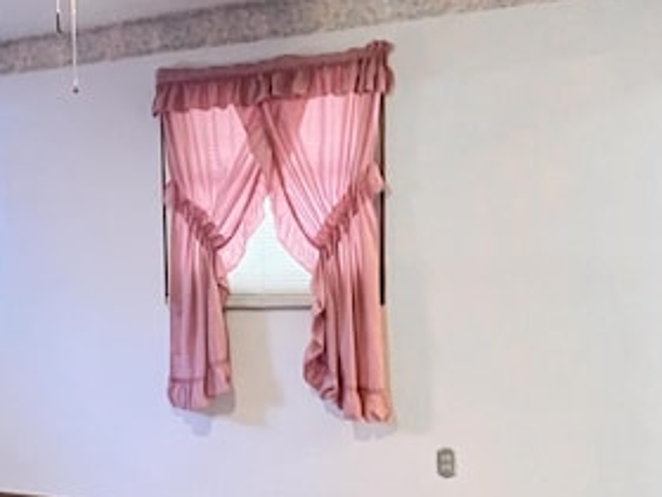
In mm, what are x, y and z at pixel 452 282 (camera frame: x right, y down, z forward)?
(487, 148, 3662)

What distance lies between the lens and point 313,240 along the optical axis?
12.2 feet

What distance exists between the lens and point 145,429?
4.07 metres

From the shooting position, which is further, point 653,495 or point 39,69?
point 39,69

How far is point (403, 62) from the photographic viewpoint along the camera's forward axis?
12.2 ft

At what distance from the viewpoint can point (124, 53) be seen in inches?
160

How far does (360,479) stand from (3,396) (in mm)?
1949

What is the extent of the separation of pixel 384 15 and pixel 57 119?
5.49 feet

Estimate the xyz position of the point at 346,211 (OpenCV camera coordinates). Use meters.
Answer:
(0.05, -0.15, 3.69)

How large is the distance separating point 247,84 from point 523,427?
6.11 ft

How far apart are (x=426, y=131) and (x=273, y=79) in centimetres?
70

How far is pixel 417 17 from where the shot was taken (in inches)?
146

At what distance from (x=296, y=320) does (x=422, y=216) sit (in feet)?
2.37

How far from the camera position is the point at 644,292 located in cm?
348

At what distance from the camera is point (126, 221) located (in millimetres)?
4086

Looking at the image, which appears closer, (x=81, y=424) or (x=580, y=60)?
(x=580, y=60)

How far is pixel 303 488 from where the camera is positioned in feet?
12.6

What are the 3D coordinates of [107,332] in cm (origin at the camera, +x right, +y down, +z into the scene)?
(-112, 42, 413)

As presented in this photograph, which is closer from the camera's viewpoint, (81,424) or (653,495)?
(653,495)

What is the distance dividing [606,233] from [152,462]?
89.6 inches

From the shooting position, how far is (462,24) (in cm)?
366
